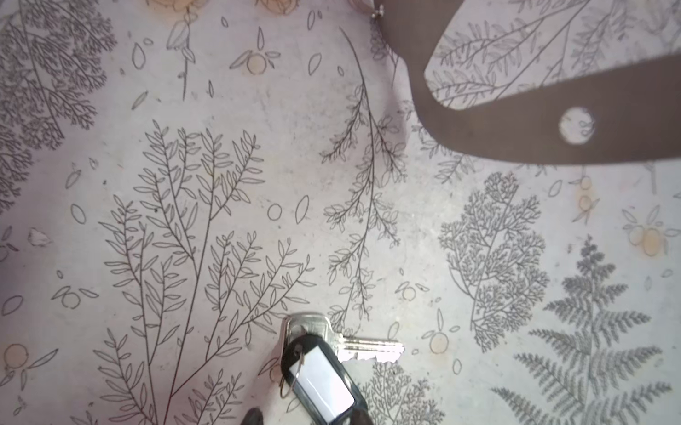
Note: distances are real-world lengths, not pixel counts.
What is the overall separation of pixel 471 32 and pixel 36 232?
193mm

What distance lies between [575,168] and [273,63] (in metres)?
0.148

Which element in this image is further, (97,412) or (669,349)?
(669,349)

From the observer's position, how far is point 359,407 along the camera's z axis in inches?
4.88

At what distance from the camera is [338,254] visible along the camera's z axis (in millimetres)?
130

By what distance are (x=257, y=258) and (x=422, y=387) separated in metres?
0.091

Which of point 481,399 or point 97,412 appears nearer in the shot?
point 97,412

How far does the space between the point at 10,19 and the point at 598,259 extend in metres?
0.264

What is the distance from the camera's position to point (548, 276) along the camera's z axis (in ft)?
0.511

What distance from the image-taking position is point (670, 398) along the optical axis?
0.558 feet

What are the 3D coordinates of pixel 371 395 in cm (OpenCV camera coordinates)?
(1.3, 7.5, 12.9)

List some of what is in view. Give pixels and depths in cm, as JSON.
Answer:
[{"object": "black-tag key", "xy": [322, 384], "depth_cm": 12.0}]

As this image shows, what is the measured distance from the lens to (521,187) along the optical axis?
15.5cm

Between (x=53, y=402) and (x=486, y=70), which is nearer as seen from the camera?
(x=53, y=402)

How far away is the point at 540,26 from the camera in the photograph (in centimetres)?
16.2

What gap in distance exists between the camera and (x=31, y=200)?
0.337 feet

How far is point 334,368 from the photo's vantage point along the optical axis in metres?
0.122

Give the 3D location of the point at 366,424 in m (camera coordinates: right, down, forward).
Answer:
(0.007, 0.054, 0.080)
